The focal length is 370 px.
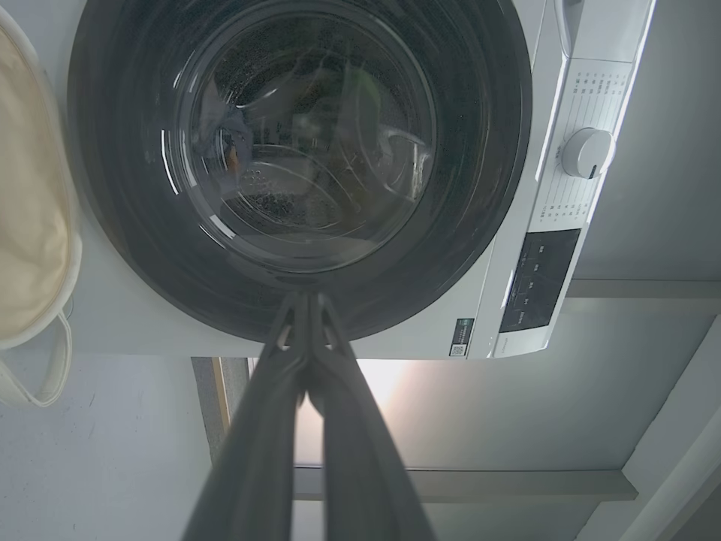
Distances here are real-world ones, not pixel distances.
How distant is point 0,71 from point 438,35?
1.509 ft

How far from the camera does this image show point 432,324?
53.6cm

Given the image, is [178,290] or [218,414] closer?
[178,290]

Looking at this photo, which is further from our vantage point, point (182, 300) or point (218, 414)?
point (218, 414)

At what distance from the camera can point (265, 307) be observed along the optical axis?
47.4cm

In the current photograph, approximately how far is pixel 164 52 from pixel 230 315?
12.23 inches

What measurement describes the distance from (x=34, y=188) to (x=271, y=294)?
0.305 metres

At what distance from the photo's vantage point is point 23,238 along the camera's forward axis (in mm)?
376

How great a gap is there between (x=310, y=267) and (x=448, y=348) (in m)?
0.232

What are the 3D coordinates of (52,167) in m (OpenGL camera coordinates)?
(-0.359, 0.120, -0.384)

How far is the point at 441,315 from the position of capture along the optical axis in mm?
534

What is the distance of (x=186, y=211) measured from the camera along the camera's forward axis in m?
0.440

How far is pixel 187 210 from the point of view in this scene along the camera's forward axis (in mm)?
441

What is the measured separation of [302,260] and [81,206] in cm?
28.9

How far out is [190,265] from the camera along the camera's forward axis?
0.449 metres

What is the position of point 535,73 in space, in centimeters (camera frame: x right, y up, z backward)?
(17.9, 20.3, -39.3)

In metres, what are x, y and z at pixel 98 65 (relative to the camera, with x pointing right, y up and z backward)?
(-0.254, 0.200, -0.321)

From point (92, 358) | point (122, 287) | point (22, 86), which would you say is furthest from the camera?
point (92, 358)

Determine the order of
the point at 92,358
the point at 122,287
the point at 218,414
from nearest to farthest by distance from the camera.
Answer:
the point at 122,287 < the point at 92,358 < the point at 218,414

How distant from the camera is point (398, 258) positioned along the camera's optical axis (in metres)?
0.470

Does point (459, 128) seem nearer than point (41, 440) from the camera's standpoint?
Yes

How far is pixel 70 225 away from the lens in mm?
398

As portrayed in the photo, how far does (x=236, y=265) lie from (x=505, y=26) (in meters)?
0.384
